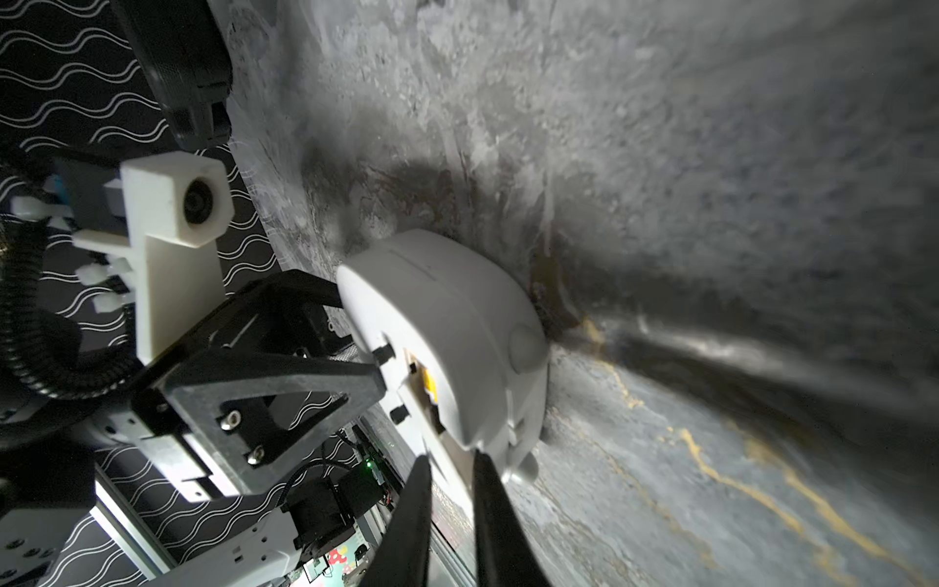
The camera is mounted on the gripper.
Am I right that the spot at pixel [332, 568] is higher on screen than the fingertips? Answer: nope
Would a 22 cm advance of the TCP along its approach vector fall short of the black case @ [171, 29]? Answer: yep
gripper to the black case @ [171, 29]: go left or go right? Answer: left
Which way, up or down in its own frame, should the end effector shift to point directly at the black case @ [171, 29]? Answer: up
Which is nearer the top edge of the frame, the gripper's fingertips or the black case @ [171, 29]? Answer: the black case @ [171, 29]
